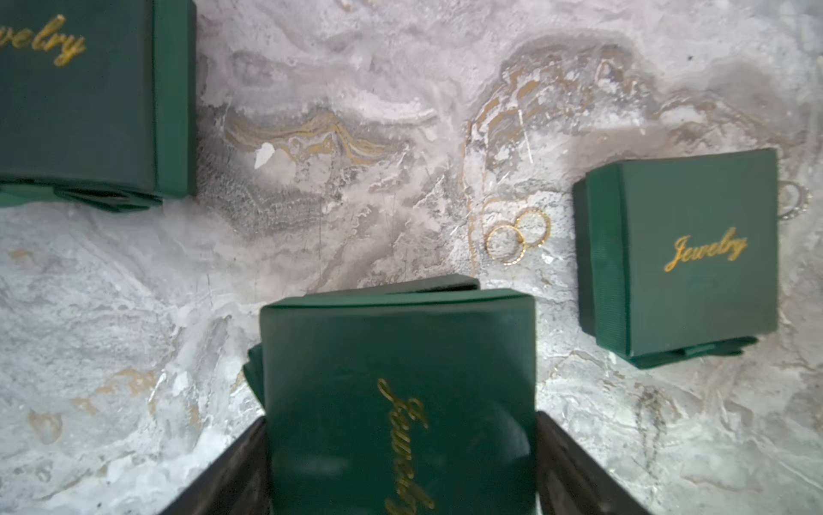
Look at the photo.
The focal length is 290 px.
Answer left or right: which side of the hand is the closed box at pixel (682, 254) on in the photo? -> right
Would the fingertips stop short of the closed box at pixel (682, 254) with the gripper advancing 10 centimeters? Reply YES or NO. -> NO
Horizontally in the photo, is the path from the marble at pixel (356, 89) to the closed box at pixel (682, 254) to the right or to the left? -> right
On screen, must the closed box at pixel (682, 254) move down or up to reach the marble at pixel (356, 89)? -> up
